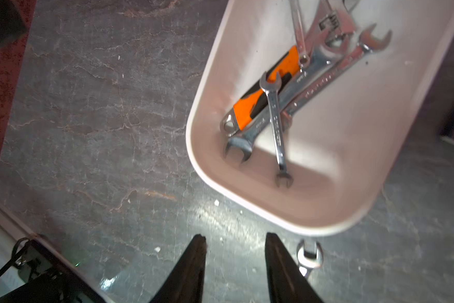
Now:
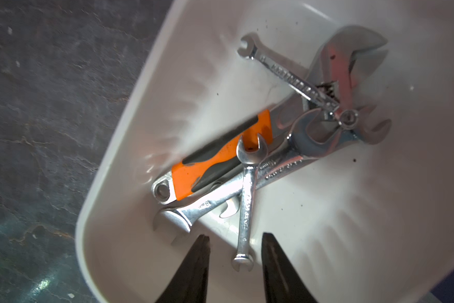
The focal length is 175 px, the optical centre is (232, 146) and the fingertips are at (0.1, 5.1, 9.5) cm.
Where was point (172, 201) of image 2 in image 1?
[236, 131]
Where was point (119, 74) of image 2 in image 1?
[188, 61]
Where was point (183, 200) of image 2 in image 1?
[244, 127]
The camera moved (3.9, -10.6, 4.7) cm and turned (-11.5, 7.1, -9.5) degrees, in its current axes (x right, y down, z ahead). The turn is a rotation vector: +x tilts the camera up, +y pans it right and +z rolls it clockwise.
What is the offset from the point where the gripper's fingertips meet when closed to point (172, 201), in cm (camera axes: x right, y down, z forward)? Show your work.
Same point in image 1: (236, 131)
Lens distortion: small
Corrected for the turn = (236, 131) rotated by (11.5, -7.1, 9.5) degrees = (220, 94)
Parallax in y = 94 − 201 = -107 px
Pixels from centre = 94 − 146 = -52 px
Depth = (focal length × move down − pixels from centre × move ahead) / parallax = (175 × (-10.6) − (-52) × 4.7) / (-107) = (-1855 − (-244.4)) / (-107) = -1610.6 / (-107) = 15.1 cm
Right of the camera ≈ -5.2 cm
Down from the camera ≈ 4.4 cm
Offset = (right, down, depth) − fingertips = (-5.2, 4.4, 15.1) − (0.1, 5.1, 9.5) = (-5.3, -0.7, 5.6) cm
Between the fingers? no
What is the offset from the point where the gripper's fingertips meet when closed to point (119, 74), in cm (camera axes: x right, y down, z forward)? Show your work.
Same point in image 1: (188, 61)
Lens distortion: small
Corrected for the turn = (188, 61) rotated by (11.5, -7.1, 9.5) degrees = (177, -2)
Parallax in y = -2 − 74 = -76 px
Pixels from centre = -2 − 146 = -148 px
Depth = (focal length × move down − pixels from centre × move ahead) / parallax = (175 × (-10.6) − (-148) × 4.7) / (-76) = (-1855 − (-695.6)) / (-76) = -1159.4 / (-76) = 15.3 cm
Right of the camera ≈ -10.0 cm
Down from the camera ≈ -5.9 cm
Offset = (right, down, depth) − fingertips = (-10.0, -5.9, 15.3) − (0.1, 5.1, 9.5) = (-10.1, -11.0, 5.8) cm
Between the fingers? no
